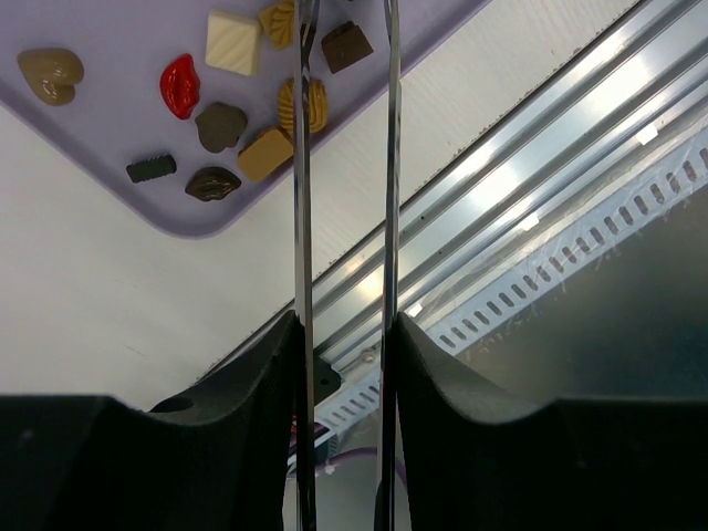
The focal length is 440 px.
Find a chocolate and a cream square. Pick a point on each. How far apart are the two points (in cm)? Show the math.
Chocolate: pixel (345, 44), depth ≈ 21.1 cm
Cream square: pixel (232, 33), depth ≈ 20.9 cm
Gap across the image ≈ 5.5 cm
Depth gap = 21.1 − 20.9 = 0.2 cm
Distance = √(gap across the image² + depth gap²) = √(5.5² + 0.2²) = 5.5 cm
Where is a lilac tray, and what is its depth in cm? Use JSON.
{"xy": [116, 124], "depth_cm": 24.1}
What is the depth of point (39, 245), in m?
0.281
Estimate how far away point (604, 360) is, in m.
0.367
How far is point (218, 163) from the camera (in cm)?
25.6
